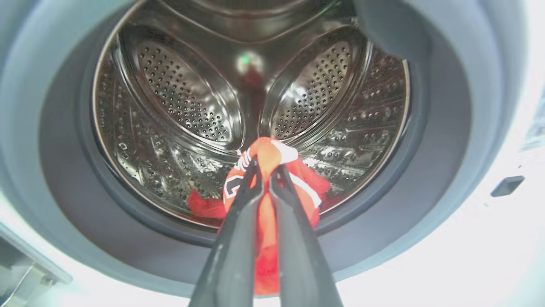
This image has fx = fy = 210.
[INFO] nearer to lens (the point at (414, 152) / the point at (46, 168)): The point at (46, 168)
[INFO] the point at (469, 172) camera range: 0.16 meters
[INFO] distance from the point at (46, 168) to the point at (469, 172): 0.31 meters
